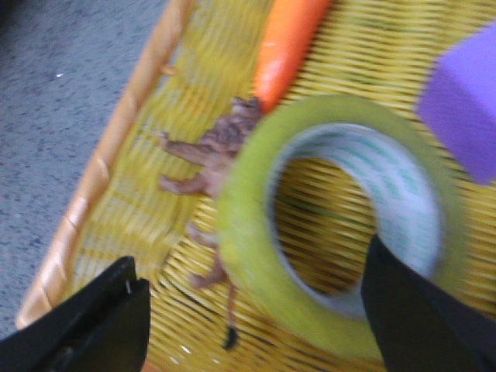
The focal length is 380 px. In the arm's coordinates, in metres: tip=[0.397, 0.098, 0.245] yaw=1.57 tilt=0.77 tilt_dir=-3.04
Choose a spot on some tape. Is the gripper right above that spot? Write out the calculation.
Tape: at (256, 232)
Where the gripper would land: (265, 295)
Offset right in the image ≈ -0.003 m
Offset up in the image ≈ 0.025 m
Image right, in the arm's axes = (cos(yaw), sin(yaw)) = (cos(1.57), sin(1.57)) = (0.001, 1.000)
Image up, in the arm's axes = (-sin(yaw), cos(yaw)) = (-1.000, 0.001)
Move = offset right * image right + offset up * image up = -0.003 * (0.001, 1.000) + 0.025 * (-1.000, 0.001) = (-0.025, -0.003) m
Target = tip + move = (0.397, 0.098) + (-0.025, -0.003) = (0.372, 0.095) m
Distance to move = sqrt((-0.025)^2 + (-0.003)^2) = 0.025 m
Lined up (within 0.02 m)? 0.025 >= 0.02, so no
